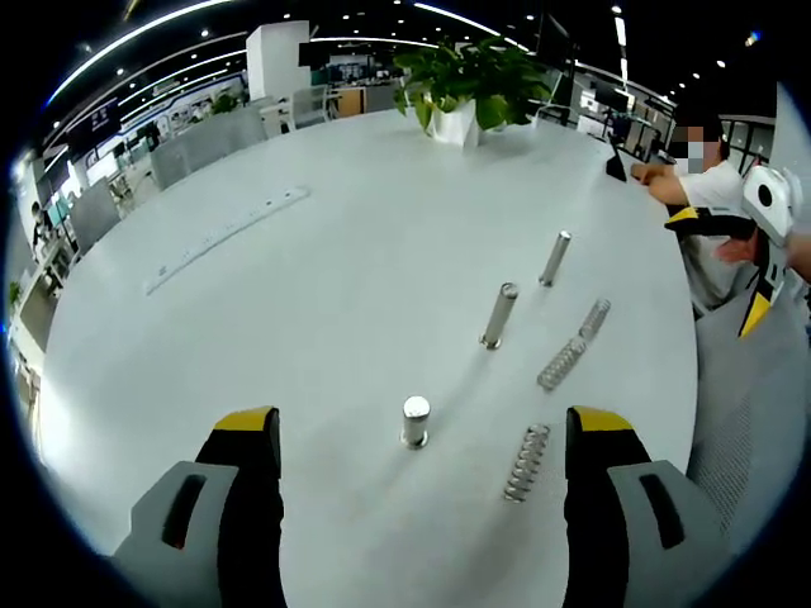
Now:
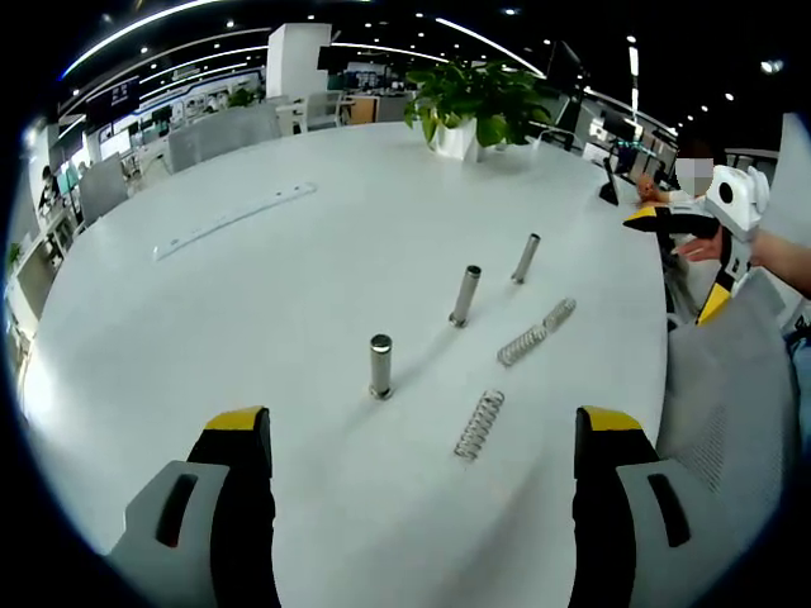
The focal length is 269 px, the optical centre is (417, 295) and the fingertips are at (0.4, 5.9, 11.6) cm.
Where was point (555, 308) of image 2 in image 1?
[590, 313]
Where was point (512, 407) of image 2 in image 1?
[557, 437]
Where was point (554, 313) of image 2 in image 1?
[589, 320]
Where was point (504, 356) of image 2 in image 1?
[545, 380]
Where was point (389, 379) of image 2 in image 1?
[425, 431]
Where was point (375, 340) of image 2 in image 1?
[409, 405]
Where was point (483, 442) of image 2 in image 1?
[530, 481]
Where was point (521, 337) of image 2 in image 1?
[560, 355]
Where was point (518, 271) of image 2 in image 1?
[547, 273]
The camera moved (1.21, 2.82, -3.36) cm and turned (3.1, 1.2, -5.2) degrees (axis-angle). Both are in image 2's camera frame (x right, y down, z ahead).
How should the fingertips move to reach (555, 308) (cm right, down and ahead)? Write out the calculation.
Same point in image 1: (590, 313)
Lens distortion: too large to triangulate
Estimated depth ≈ 24.6 cm
Right of the camera ≈ 14.0 cm
Down from the camera ≈ 1.3 cm
From the fingertips = (right, down, depth) − fingertips = (14.0, 1.3, 24.6) − (0.4, 5.9, 11.6) = (13.6, -4.6, 13.0) cm
Is that point where the fingertips would close? no
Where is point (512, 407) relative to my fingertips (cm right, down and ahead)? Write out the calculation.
Same point in image 1: (557, 437)
Lens distortion: too large to triangulate
Estimated depth ≈ 17.6 cm
Right of the camera ≈ 7.0 cm
Down from the camera ≈ 8.2 cm
From the fingertips = (right, down, depth) − fingertips = (7.0, 8.2, 17.6) − (0.4, 5.9, 11.6) = (6.6, 2.3, 6.0) cm
Is that point where the fingertips would close? no
